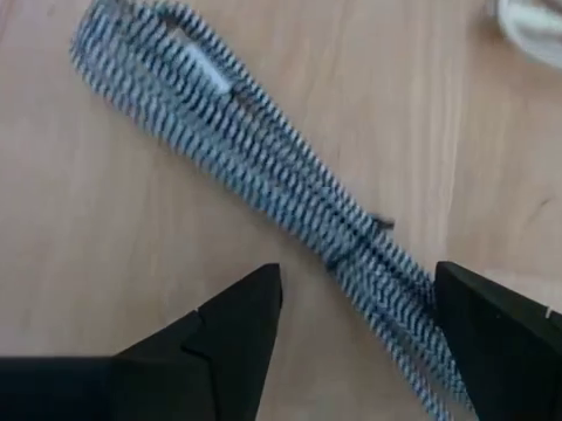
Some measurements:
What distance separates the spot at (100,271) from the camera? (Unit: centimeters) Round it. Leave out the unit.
10
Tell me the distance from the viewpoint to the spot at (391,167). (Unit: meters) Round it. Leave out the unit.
0.11
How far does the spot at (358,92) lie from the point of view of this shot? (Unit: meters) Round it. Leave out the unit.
0.11
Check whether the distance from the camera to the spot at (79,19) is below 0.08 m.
no
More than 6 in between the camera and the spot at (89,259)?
no
